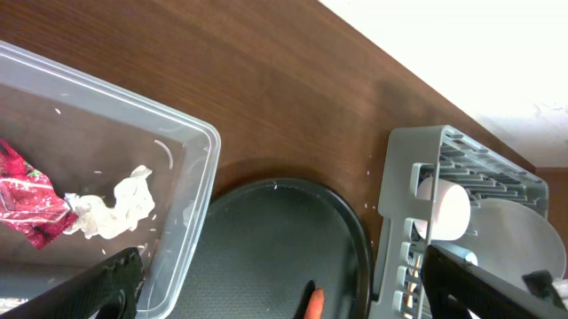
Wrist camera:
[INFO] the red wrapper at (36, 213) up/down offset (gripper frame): 3.6 in down
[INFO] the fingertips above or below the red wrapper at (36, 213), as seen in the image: below
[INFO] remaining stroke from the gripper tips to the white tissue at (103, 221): 6.4 in
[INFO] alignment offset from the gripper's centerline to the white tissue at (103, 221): 7.2 in to the left and 4.4 in down
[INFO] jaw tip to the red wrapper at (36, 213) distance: 11.5 in
